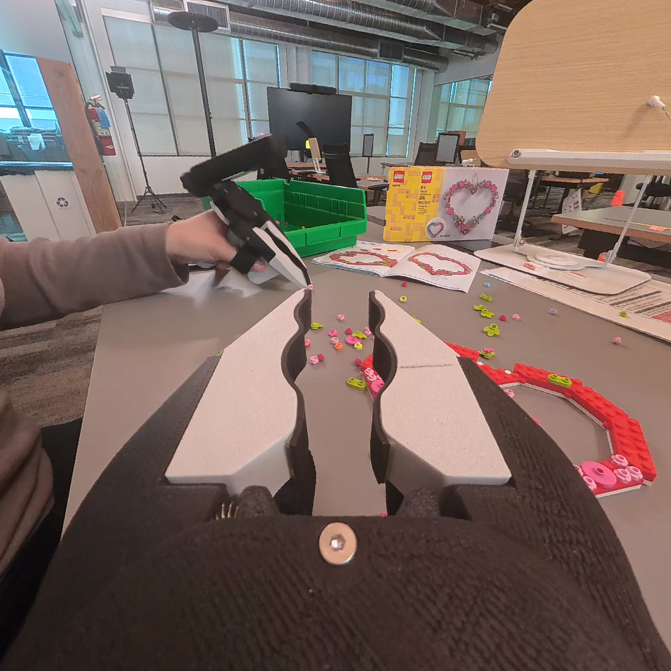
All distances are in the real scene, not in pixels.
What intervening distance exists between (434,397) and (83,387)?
1.804 metres

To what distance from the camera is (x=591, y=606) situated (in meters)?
0.047

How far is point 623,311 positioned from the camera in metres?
0.381

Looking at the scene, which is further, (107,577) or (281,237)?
(281,237)

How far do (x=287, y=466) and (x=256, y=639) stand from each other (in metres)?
0.033

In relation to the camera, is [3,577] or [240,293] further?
[240,293]

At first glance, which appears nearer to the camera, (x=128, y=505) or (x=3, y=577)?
(x=128, y=505)

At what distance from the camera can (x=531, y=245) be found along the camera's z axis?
60.9 cm

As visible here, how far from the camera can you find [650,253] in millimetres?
1394

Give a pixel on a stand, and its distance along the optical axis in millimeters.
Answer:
(595, 154), 422 millimeters

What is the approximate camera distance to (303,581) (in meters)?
0.048

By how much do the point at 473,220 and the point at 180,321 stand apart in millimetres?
592

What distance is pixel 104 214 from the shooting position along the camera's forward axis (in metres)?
2.542

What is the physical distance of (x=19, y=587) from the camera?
0.838ft

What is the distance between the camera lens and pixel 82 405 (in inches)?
53.65

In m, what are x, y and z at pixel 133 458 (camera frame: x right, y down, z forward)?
(-0.042, 0.025, 0.069)

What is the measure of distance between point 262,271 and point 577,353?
1.179 feet

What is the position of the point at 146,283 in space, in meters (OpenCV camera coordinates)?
(-0.230, -0.065, 0.391)
